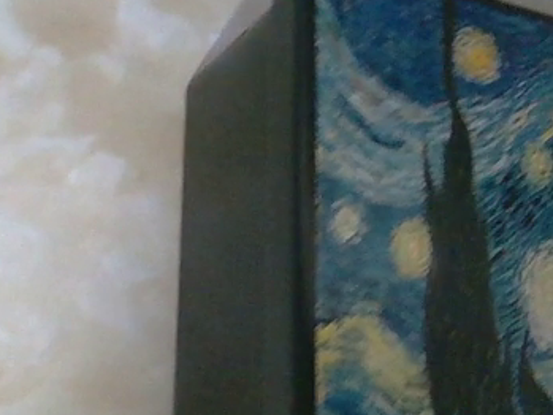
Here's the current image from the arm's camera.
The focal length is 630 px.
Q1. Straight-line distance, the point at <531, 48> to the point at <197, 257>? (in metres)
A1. Roughly 0.123 m.

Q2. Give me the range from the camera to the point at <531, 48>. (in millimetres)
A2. 203 mm from the camera.

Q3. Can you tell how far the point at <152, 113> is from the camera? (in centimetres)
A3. Around 22.9 cm.

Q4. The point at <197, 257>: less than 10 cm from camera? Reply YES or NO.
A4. NO

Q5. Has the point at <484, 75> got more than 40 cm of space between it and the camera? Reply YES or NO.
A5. NO

